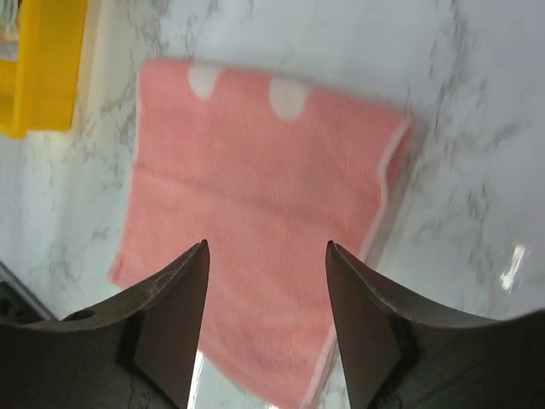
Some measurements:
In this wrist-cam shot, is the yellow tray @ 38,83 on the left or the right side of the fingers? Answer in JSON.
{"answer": "left"}

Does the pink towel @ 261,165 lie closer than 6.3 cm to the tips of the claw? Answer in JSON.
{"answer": false}

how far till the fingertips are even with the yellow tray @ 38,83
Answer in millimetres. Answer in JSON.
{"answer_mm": 247}

